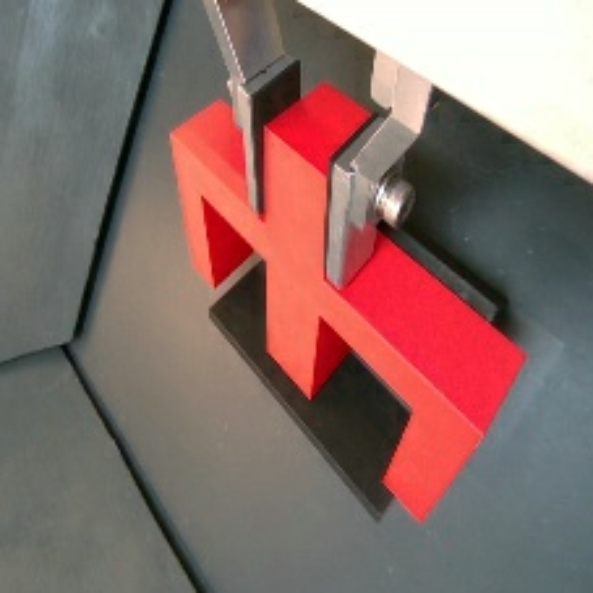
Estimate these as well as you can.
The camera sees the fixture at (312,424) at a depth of 7.6 inches.
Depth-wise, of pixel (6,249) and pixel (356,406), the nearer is pixel (356,406).
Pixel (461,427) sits 5.0 inches from the camera.
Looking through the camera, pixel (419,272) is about 5.9 inches away.
